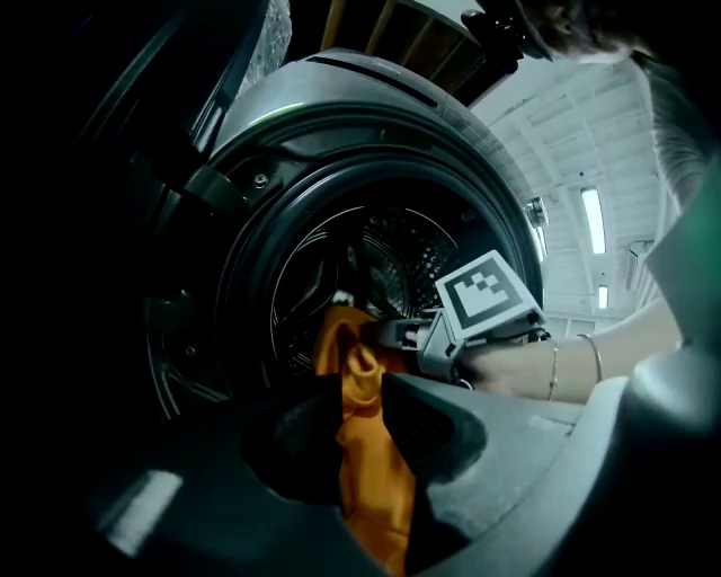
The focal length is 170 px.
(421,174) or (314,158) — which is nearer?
(314,158)

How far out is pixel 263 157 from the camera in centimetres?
10.1

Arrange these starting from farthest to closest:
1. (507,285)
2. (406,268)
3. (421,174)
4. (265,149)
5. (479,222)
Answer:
1. (406,268)
2. (479,222)
3. (421,174)
4. (507,285)
5. (265,149)

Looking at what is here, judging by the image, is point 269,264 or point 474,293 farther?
point 474,293

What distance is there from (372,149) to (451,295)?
156 millimetres

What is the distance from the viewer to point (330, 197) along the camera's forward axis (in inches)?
4.77

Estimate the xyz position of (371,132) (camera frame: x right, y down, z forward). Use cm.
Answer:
(0.9, -15.1, 12.7)

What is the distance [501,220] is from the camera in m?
0.188

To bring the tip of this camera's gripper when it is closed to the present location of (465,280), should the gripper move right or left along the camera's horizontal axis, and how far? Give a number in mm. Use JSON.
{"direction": "right", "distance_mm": 92}

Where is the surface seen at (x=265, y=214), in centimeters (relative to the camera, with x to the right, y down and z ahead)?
(-6.9, -5.4, 10.6)

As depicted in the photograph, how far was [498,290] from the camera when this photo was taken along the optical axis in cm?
12.5

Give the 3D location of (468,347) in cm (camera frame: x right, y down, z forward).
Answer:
(9.4, 5.0, 13.1)

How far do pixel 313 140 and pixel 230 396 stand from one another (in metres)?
0.218

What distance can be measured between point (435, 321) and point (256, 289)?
0.496ft

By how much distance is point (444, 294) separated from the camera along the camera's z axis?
0.155 metres

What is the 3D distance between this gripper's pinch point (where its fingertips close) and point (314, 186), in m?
0.139

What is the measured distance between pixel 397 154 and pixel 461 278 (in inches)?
5.37

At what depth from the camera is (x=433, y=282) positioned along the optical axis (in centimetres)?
51.8

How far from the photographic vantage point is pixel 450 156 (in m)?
0.158

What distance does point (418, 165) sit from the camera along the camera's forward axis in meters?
0.143

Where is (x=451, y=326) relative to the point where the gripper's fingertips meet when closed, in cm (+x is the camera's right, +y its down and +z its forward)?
(7.0, -2.2, 2.7)

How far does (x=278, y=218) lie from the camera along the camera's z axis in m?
0.108

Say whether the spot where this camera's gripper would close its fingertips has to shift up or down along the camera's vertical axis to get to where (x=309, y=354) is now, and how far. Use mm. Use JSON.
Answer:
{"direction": "down", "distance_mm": 163}

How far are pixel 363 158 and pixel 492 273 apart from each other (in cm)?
15.7

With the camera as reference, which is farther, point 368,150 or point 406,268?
point 406,268

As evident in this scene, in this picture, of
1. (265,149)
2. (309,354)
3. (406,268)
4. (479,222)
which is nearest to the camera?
(265,149)

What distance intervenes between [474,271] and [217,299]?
22.0 centimetres
